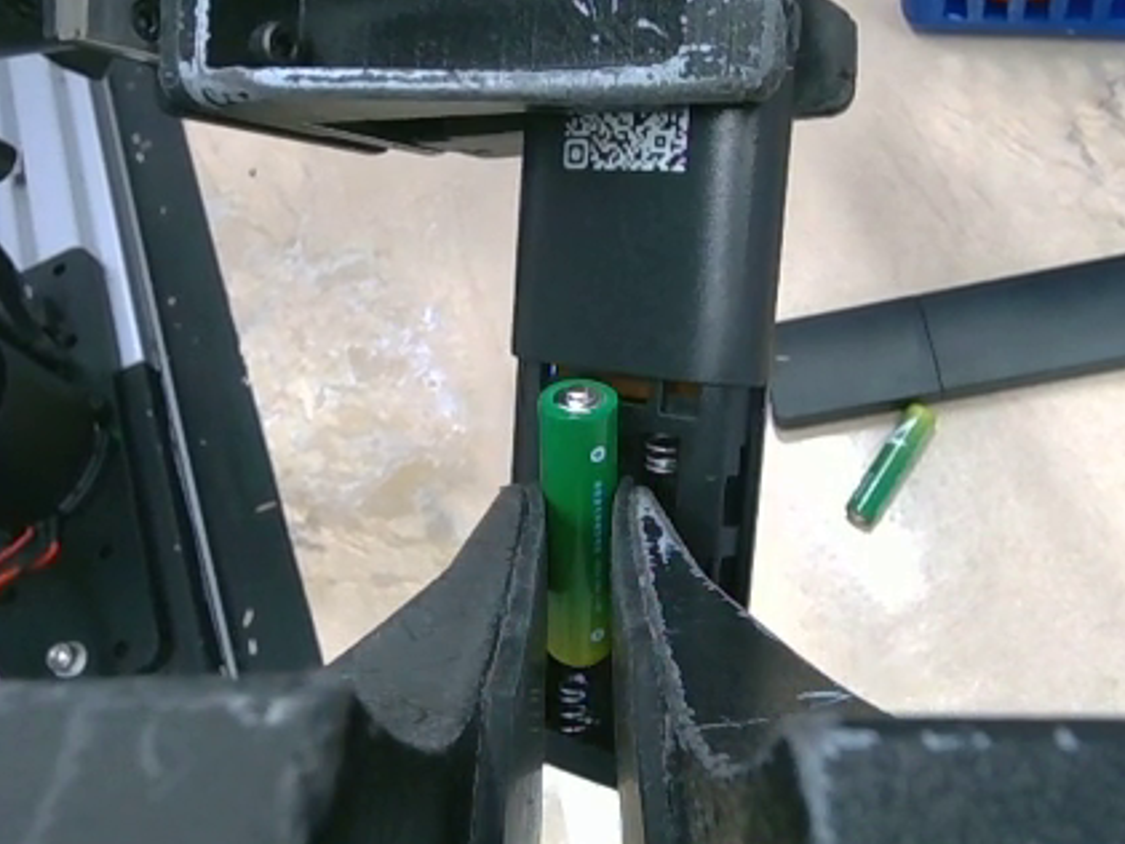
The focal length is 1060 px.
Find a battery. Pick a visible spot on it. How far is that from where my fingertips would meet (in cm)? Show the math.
Where the fingertips would meet: pixel (580, 508), depth ~ 14.9 cm
Battery: pixel (578, 407), depth ~ 13.4 cm
Ahead = object depth - fingertip depth = 13.4 - 14.9 = -1.5 cm
Right of the fingertips ~ 0.0 cm
Down from the fingertips ~ -1.5 cm
Distance = sqrt(ahead**2 + right**2 + down**2) = sqrt((-1.5)**2 + 0.0**2 + (-1.5)**2) = 2.1 cm
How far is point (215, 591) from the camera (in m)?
0.401
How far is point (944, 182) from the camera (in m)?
0.389
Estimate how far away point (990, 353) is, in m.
0.345
